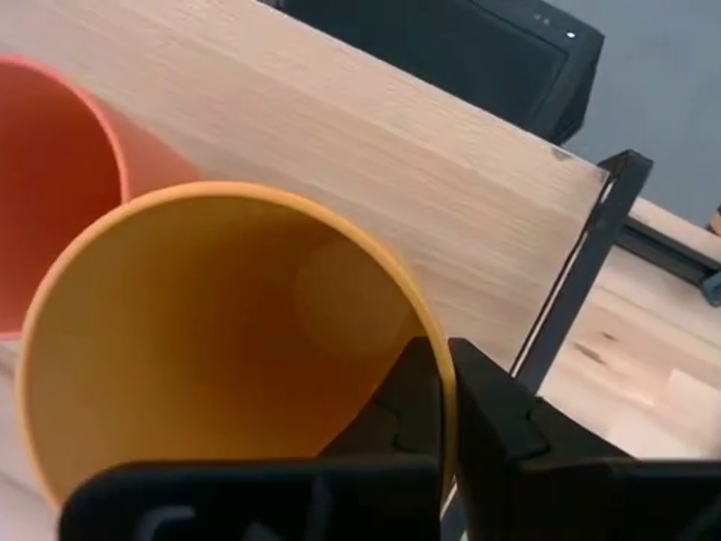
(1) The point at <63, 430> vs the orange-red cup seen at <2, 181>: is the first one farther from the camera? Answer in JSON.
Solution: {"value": false}
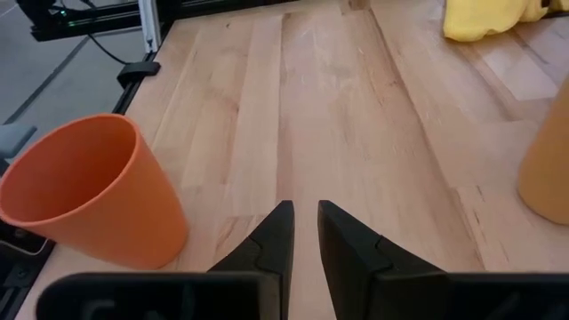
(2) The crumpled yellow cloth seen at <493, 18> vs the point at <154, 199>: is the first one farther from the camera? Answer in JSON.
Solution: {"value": true}
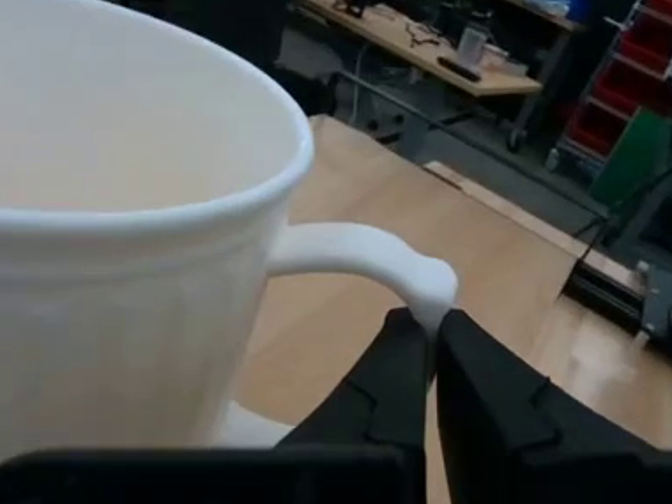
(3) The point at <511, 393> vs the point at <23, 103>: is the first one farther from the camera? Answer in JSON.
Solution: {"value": false}
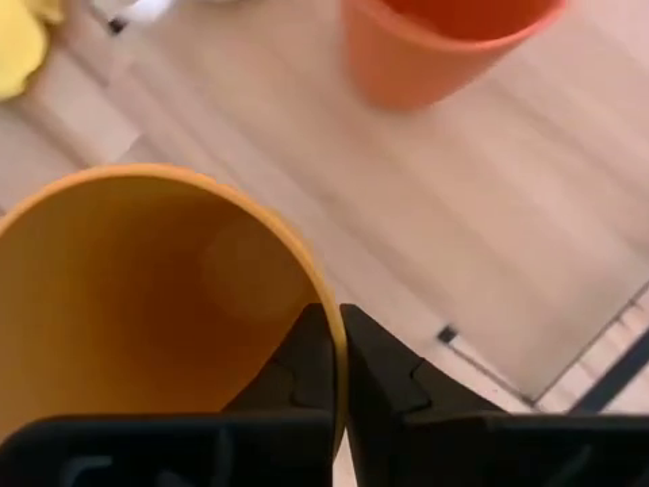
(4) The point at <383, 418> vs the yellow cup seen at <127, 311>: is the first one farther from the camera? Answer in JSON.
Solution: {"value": false}
